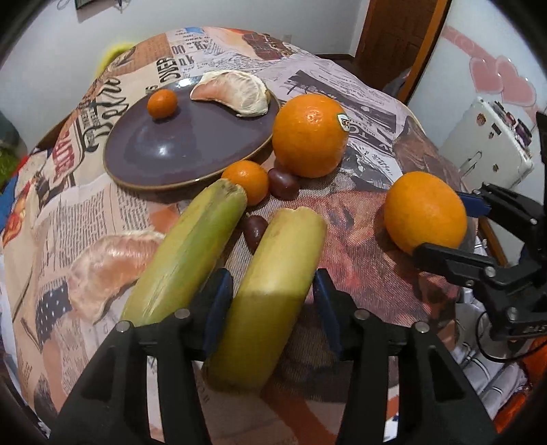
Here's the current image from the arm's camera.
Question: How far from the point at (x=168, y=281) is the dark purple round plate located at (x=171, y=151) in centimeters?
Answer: 13.7 cm

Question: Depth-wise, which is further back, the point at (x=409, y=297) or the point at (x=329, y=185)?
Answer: the point at (x=329, y=185)

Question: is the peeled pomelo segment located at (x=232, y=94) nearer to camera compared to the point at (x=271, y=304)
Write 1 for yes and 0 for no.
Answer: 0

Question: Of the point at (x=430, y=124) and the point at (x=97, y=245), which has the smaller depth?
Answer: the point at (x=97, y=245)

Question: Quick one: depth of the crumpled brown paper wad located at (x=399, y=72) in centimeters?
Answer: not visible

